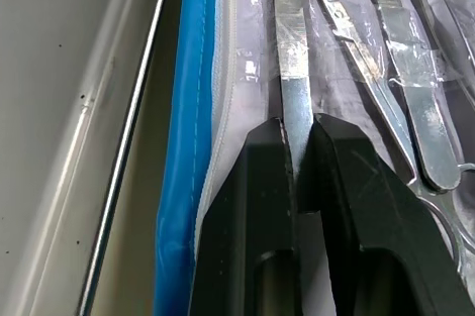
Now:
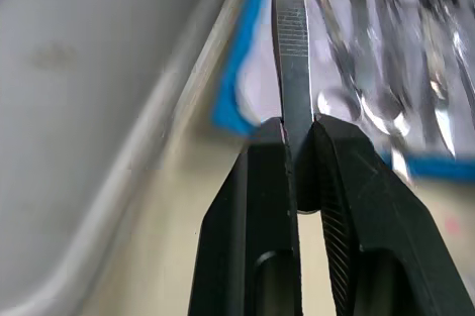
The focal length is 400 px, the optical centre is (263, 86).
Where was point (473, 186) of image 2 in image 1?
out of view
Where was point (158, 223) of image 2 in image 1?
out of view
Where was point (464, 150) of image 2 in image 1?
out of view
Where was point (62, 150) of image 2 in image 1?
out of view
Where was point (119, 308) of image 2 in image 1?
out of view
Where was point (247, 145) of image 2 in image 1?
on the gripper
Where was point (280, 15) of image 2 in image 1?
moved
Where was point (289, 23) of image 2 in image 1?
moved
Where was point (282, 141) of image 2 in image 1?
on the gripper
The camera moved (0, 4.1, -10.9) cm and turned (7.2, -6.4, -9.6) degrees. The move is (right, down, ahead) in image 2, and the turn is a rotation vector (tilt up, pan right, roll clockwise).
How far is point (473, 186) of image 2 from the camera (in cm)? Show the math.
In image 1: out of view, so can't triangulate
Depth ≈ 18.3 cm
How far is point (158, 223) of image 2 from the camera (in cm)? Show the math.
In image 1: out of view, so can't triangulate
Depth ≈ 17.5 cm
